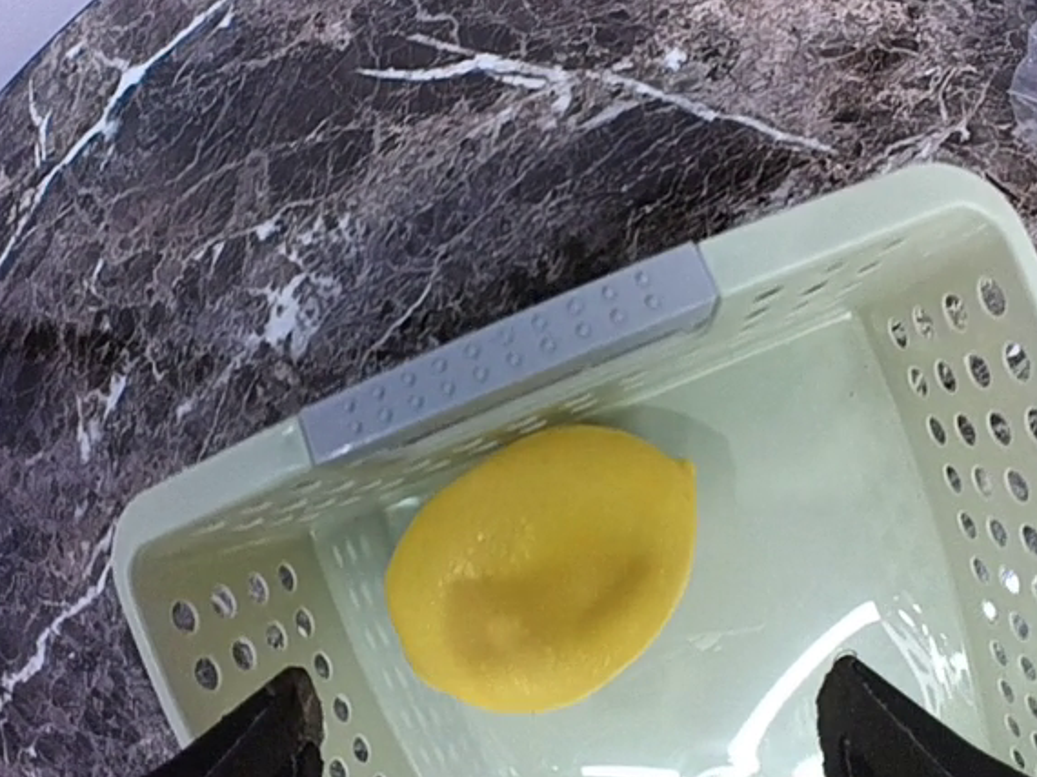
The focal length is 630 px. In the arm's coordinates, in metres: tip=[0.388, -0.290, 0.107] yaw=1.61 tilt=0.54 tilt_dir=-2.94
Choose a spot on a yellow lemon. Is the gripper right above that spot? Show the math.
Yellow lemon: at (541, 568)
Going straight down, the gripper lands at: (589, 632)
Gap right in the image ≈ -0.010 m
Gap up in the image ≈ 0.015 m
Image right, in the arm's axes = (cos(yaw), sin(yaw)) = (cos(1.61), sin(1.61)) = (-0.039, 0.999)
Image up, in the arm's axes = (-sin(yaw), cos(yaw)) = (-0.999, -0.039)
Move = gap right * image right + gap up * image up = -0.010 * (-0.039, 0.999) + 0.015 * (-0.999, -0.039) = (-0.015, -0.011) m
Target = tip + move = (0.388, -0.290) + (-0.015, -0.011) = (0.373, -0.301) m
Length of the move = sqrt((-0.015)^2 + (-0.011)^2) = 0.019 m
Lined up (within 0.02 m)? 0.019 < 0.02, so yes
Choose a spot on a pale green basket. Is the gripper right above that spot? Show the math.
Pale green basket: at (1010, 408)
Going straight down, the gripper lands at: (589, 632)
Gap right in the image ≈ 0.097 m
Gap up in the image ≈ 0.046 m
Image right, in the arm's axes = (cos(yaw), sin(yaw)) = (cos(1.61), sin(1.61)) = (-0.039, 0.999)
Image up, in the arm's axes = (-sin(yaw), cos(yaw)) = (-0.999, -0.039)
Move = gap right * image right + gap up * image up = 0.097 * (-0.039, 0.999) + 0.046 * (-0.999, -0.039) = (-0.050, 0.095) m
Target = tip + move = (0.388, -0.290) + (-0.050, 0.095) = (0.338, -0.195) m
Length of the move = sqrt((-0.050)^2 + 0.095^2) = 0.107 m
Lined up (within 0.02 m)? 0.107 >= 0.02, so no
